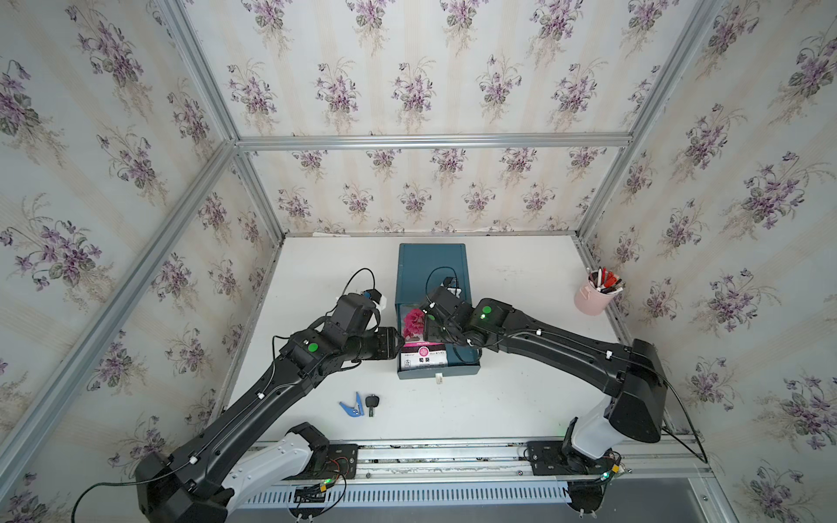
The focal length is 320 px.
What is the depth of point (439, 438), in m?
0.778
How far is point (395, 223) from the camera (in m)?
1.229
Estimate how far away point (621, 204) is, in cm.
105.5
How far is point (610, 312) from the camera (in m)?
1.037
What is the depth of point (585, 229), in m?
1.236
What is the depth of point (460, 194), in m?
1.146
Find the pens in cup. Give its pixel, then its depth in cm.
(605, 282), 96.8 cm
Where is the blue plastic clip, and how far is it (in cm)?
(357, 411), 80.1 cm
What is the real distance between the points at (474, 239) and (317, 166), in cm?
62.6
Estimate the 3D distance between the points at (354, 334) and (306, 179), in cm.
70.7
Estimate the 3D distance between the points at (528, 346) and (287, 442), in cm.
48.8
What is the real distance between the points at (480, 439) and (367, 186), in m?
0.838
